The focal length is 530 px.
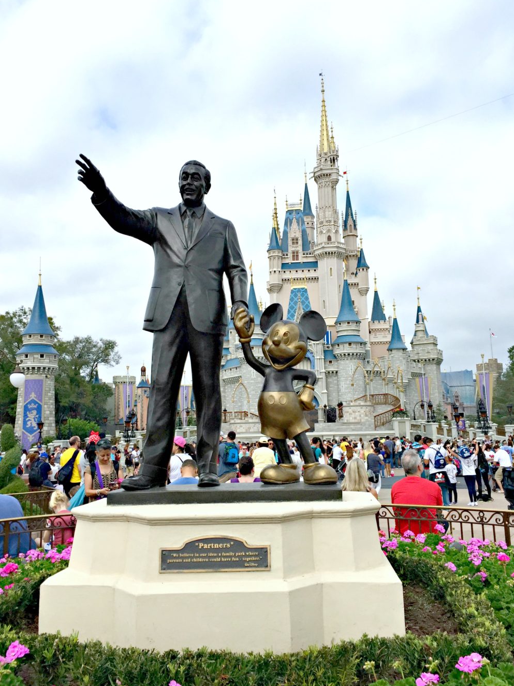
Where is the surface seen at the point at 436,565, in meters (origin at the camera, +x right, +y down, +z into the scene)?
(1.46, 1.81, 4.34)

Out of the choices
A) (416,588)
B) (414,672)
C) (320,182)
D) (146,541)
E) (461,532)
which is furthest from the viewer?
(320,182)

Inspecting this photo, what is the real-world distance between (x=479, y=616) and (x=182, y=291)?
3.03 meters

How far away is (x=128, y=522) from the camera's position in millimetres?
3498

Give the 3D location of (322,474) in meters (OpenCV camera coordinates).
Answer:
(0.48, 0.96, 3.89)

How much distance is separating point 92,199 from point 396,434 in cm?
3076

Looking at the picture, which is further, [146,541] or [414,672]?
[146,541]

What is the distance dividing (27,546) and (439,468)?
7633mm

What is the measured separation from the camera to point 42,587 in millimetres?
3426

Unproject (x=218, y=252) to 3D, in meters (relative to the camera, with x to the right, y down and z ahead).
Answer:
(-0.32, -0.75, 4.40)

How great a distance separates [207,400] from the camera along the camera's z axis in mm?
4284

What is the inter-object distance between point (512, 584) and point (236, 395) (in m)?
44.3

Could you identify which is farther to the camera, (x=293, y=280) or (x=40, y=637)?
(x=293, y=280)

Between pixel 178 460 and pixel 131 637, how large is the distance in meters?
3.89

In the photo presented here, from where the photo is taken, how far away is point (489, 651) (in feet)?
9.18

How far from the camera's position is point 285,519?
3.33m

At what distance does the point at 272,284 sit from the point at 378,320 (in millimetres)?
12791

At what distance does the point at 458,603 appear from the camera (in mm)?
3531

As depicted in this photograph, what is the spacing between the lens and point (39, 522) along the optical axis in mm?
6153

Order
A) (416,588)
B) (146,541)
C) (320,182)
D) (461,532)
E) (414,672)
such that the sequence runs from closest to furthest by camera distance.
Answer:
(414,672) → (146,541) → (416,588) → (461,532) → (320,182)

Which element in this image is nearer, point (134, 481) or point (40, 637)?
point (40, 637)

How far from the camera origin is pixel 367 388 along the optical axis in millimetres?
49173

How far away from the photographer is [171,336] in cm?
421
